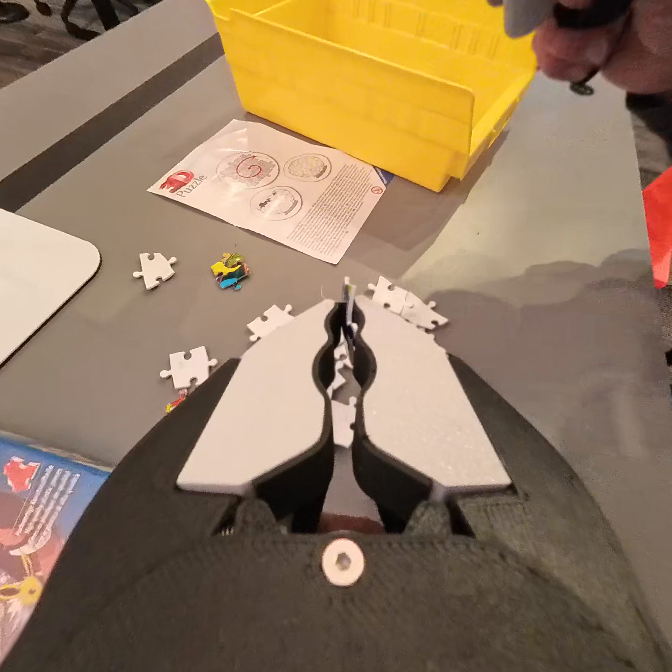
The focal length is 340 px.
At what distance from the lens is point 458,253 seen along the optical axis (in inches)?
12.07

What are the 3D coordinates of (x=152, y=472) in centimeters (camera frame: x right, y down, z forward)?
(-3.5, 2.6, 6.7)

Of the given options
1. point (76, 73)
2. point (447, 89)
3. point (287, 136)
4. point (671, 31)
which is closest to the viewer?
point (671, 31)

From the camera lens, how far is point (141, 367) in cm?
24.7

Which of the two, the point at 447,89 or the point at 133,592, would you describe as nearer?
the point at 133,592

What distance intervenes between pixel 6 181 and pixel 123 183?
0.112m

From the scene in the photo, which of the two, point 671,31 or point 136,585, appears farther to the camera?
point 671,31

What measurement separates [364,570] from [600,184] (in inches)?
18.52

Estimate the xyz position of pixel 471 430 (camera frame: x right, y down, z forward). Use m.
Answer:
(0.030, 0.020, 0.073)

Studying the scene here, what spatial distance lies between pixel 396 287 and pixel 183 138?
0.303 m

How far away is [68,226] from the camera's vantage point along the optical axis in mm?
313

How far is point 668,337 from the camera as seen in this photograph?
42.23 inches

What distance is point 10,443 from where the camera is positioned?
174mm

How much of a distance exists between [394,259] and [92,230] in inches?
10.80

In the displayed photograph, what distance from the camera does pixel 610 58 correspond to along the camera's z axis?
19.7 cm

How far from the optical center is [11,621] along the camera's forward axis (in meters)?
0.141

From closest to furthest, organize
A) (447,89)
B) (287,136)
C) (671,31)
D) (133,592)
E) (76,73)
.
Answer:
(133,592) < (671,31) < (447,89) < (287,136) < (76,73)

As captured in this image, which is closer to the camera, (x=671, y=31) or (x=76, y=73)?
(x=671, y=31)

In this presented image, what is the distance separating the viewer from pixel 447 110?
0.885ft

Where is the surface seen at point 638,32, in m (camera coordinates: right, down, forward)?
(0.169, -0.169, 0.178)

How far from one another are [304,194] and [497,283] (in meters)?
0.204

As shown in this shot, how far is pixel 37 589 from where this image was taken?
0.480 feet

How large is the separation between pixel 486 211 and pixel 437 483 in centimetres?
34.0
